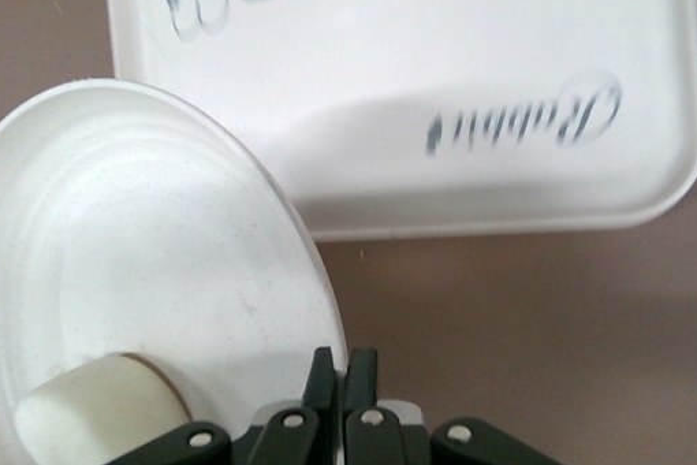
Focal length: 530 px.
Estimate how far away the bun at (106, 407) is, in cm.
20.6
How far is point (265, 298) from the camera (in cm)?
17.1
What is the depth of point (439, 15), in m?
0.245
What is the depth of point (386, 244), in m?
0.267
